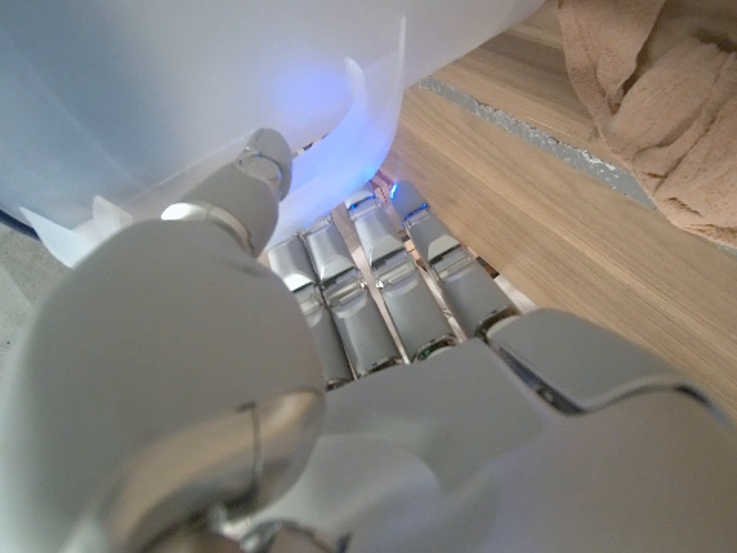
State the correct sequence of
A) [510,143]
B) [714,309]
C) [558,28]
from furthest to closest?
1. [510,143]
2. [714,309]
3. [558,28]

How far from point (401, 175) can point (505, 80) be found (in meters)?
0.337

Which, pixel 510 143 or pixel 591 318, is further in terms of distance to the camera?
pixel 591 318

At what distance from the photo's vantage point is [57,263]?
2.669 ft

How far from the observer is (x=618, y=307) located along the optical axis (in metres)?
0.343

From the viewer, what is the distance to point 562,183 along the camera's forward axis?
0.999ft

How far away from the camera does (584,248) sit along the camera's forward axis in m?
0.333

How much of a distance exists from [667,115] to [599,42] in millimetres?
69

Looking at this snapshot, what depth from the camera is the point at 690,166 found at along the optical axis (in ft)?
0.500

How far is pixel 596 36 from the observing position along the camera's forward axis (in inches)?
7.80

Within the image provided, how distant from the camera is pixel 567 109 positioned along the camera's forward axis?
256 mm

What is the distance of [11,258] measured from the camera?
761mm

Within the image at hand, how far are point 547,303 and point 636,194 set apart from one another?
0.759 feet

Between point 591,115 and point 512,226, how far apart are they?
0.186 m

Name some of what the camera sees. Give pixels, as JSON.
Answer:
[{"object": "handle", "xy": [353, 129]}]

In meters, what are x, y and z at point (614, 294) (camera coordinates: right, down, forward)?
(0.244, 0.017, 0.335)

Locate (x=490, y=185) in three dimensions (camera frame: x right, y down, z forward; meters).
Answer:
(0.144, -0.098, 0.404)

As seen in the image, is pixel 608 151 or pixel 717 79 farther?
pixel 608 151
